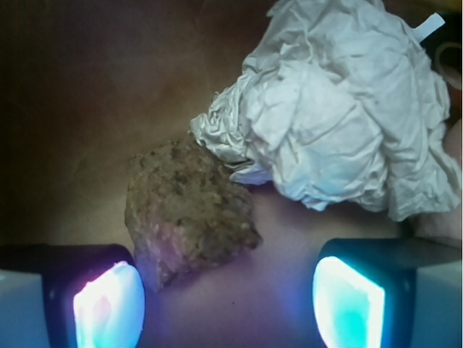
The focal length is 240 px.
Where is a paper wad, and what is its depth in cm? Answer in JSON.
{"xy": [341, 116], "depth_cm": 4.0}
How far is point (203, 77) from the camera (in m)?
0.073
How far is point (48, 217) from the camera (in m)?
0.071
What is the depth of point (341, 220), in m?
0.073
